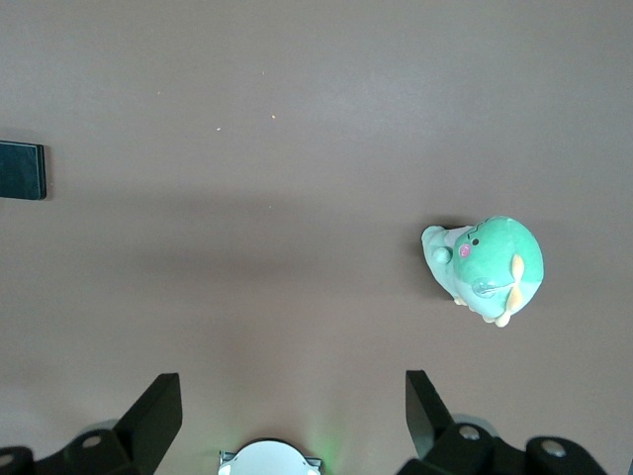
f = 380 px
Q1. What's the depth to the phone located at [22, 171]? (in centimetres)
A1. roughly 56.2cm

Q2. i need the depth for the dinosaur located at [487, 268]
(in centimetres)
A2. roughly 43.9cm

Q3. Find the distance between the surface at [423, 344] and the camera. (in centimetres)
A3. roughly 65.2cm

Q4. how far is the dinosaur located at [487, 268] from the phone located at [22, 171] in real life
(in centimetres)
A4. roughly 65.9cm

Q5. Give the 3D distance separating the surface at [224, 283] and the surface at [46, 59]. (in centimetres)
A5. roughly 41.0cm

Q6. Give me the range from the camera to the surface at [46, 59]. (in centimetres)
A6. roughly 53.9cm

Q7. What distance is the surface at [125, 428] from the camera at? (in centimetres)
A7. roughly 11.4cm

Q8. Estimate depth: the surface at [66, 129]. (in centimetres)
A8. roughly 56.3cm

